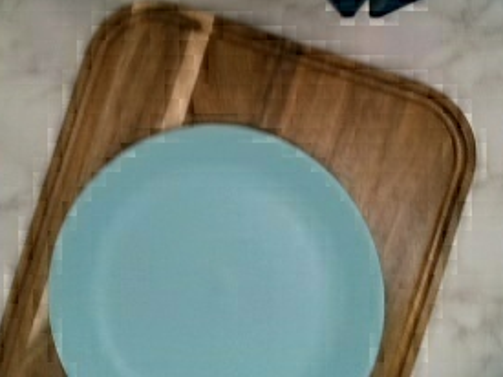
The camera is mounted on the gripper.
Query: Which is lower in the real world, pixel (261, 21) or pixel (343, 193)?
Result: Pixel (261, 21)
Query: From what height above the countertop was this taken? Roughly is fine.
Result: About 18 inches
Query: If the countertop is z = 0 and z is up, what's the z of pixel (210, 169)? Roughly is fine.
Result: About 1 inch
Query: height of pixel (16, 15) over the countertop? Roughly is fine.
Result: About 0 inches
